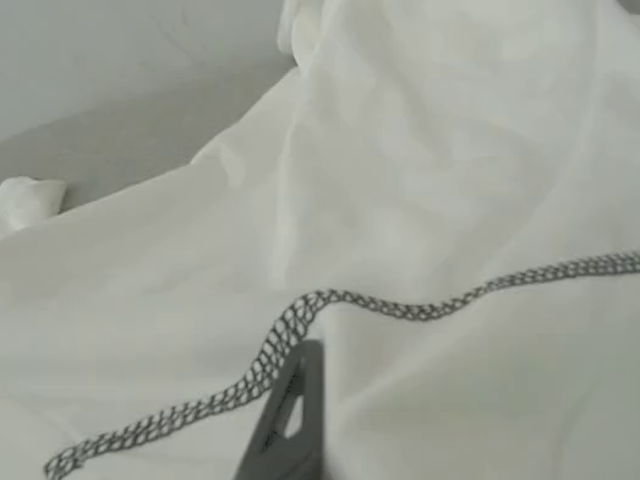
**i need the depth for the point at (16, 99)
Round it.**
About 82 centimetres.

**which one closer to camera, the point at (371, 31) or the point at (131, 131)?**
The point at (371, 31).

**I'd like to know which is nearer the camera: the point at (497, 26) or the point at (99, 371).**
The point at (99, 371).

**distance from camera to the point at (573, 3)? Round it.**
About 35 centimetres.

**what is distance between the point at (99, 371) and the point at (131, 131)
Round it.**
About 34 centimetres.

**the depth at the point at (337, 129)? Round it.**
About 35 centimetres.

